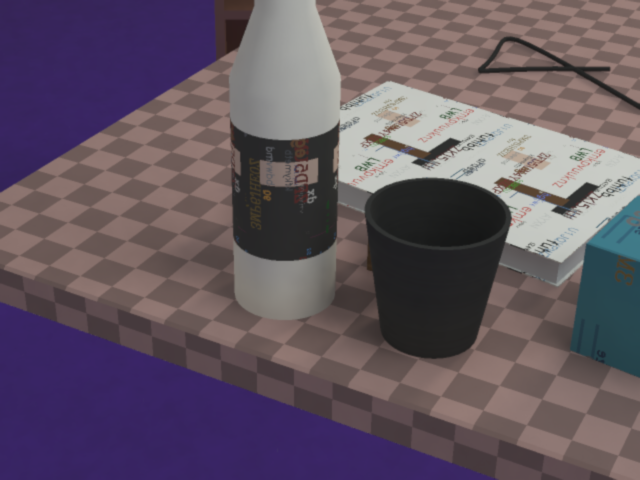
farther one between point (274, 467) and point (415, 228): point (274, 467)
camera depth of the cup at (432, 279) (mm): 610
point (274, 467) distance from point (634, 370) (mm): 1334
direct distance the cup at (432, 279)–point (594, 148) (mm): 276
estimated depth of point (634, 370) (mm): 633
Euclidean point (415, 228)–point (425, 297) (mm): 64
